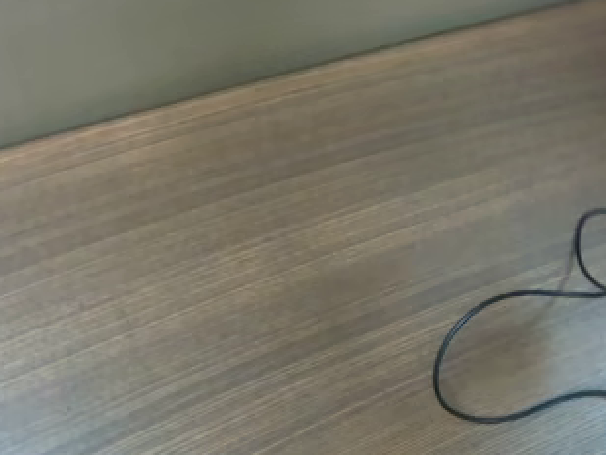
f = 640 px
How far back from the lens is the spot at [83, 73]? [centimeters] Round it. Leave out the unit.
47
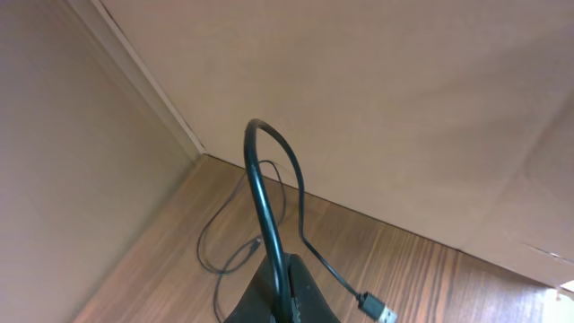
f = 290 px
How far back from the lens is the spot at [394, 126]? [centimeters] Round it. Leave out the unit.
36
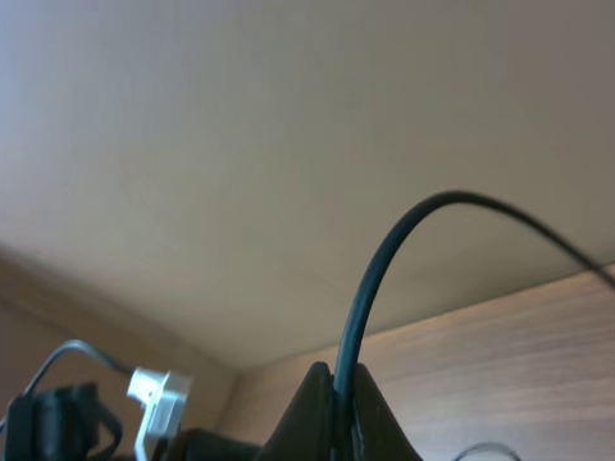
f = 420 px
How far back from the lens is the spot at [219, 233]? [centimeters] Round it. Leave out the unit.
67
